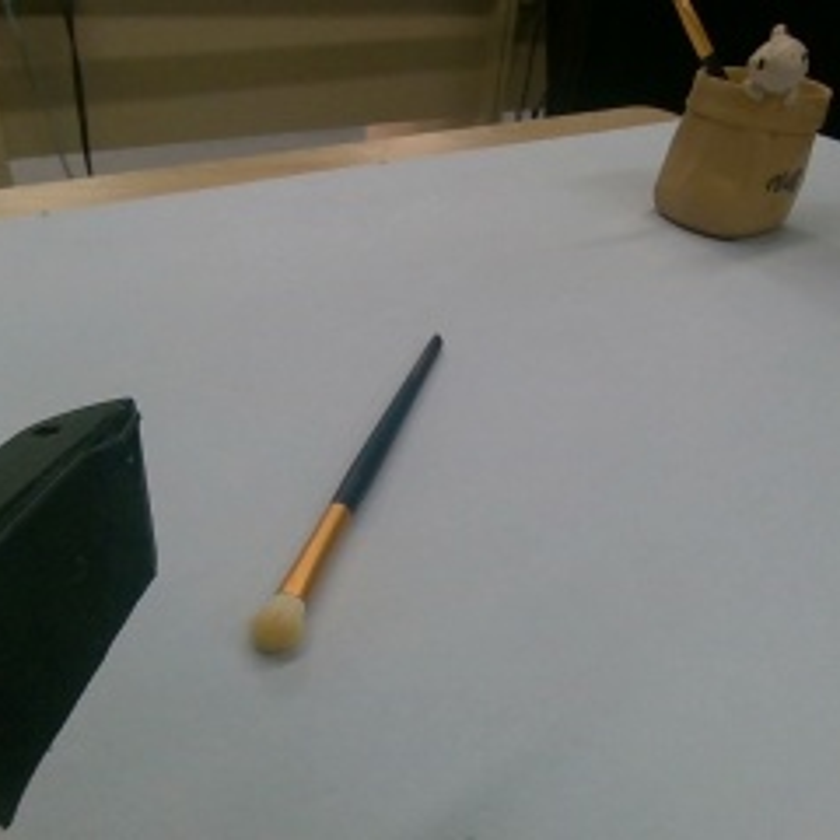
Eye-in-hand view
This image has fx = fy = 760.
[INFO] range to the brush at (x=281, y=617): 17.7 centimetres
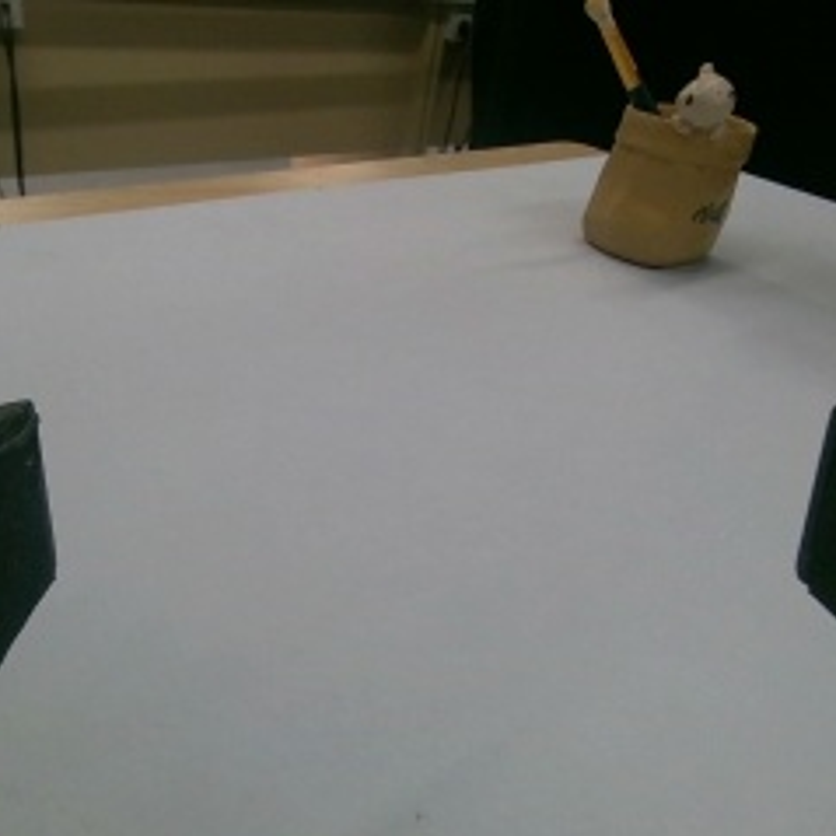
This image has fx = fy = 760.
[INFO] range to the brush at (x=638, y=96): 41.2 centimetres
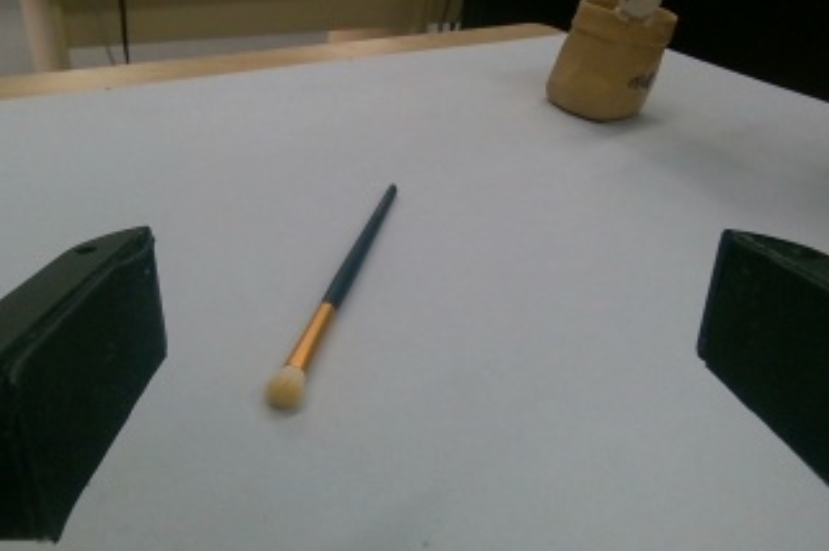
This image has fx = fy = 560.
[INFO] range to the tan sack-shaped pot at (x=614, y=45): 40.1 centimetres
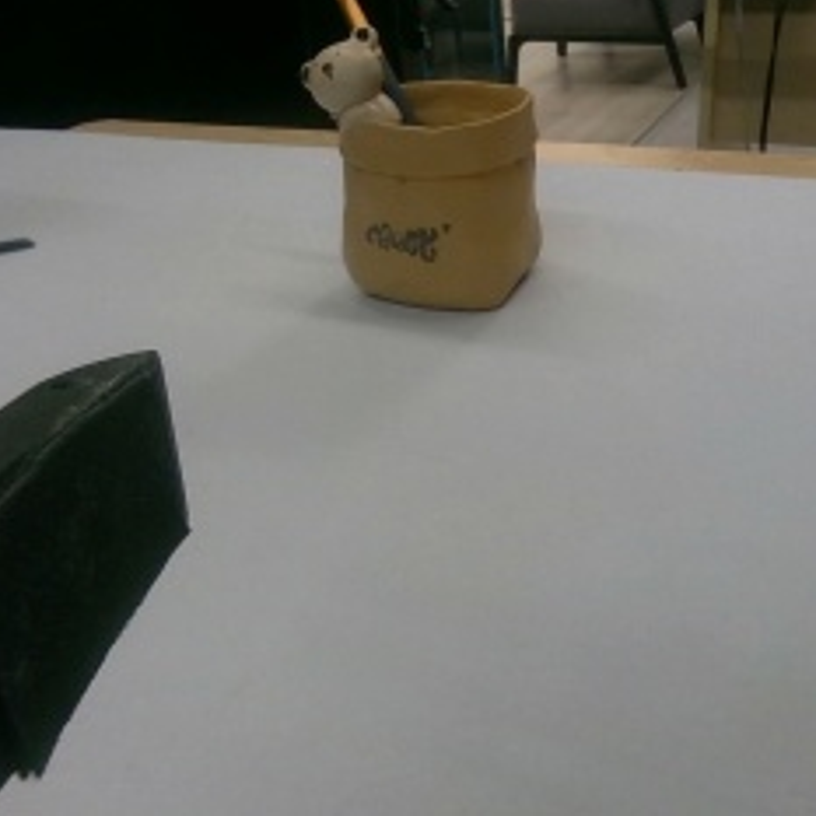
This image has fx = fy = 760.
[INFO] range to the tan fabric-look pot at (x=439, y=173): 28.2 centimetres
